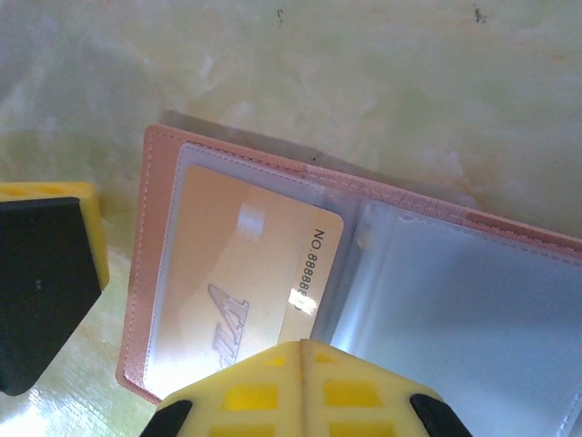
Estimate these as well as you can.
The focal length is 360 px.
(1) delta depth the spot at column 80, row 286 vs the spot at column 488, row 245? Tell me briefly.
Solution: Close to 2.3 centimetres.
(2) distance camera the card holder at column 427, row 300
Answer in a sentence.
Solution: Its depth is about 9.6 centimetres.
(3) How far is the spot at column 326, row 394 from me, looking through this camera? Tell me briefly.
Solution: Looks like 6.9 centimetres.
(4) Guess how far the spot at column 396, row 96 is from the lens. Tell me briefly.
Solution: About 9.4 centimetres from the camera.
